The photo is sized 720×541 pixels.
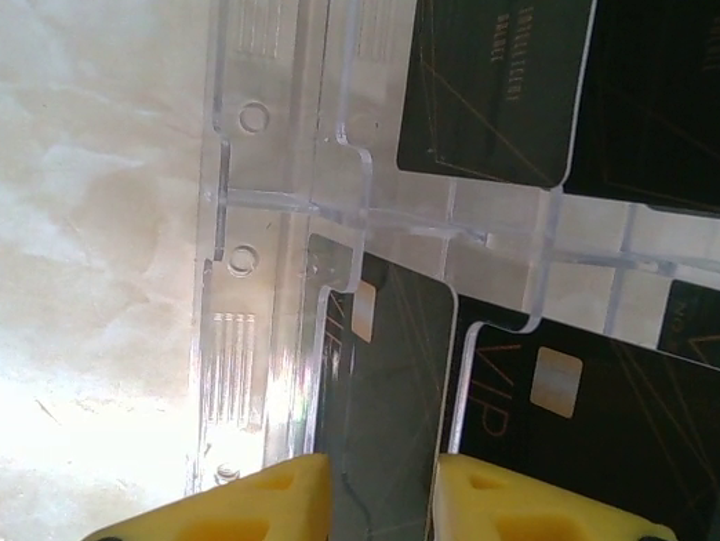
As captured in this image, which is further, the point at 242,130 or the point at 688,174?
the point at 242,130

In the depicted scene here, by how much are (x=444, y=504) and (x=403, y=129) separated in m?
0.076

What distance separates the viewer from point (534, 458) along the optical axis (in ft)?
0.307

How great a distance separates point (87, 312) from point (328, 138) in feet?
0.252

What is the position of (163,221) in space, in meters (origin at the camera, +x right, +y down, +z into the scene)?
(-0.050, -0.012, 0.140)

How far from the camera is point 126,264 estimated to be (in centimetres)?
14.0

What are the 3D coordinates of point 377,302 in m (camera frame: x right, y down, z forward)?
(0.003, 0.006, 0.103)

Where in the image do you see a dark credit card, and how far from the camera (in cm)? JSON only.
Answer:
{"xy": [386, 366], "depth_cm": 10.2}

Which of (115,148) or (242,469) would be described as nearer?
(115,148)

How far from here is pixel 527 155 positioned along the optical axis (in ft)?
0.273

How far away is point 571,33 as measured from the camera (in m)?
0.077

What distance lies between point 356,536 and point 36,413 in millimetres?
93

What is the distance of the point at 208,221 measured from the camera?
0.143 meters

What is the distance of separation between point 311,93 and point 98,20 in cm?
5.2

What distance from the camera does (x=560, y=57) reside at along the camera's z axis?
0.078 metres

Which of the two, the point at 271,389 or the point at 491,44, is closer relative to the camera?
the point at 491,44

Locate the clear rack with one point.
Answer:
(262, 213)

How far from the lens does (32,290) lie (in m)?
0.137

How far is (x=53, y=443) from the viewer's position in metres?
0.146
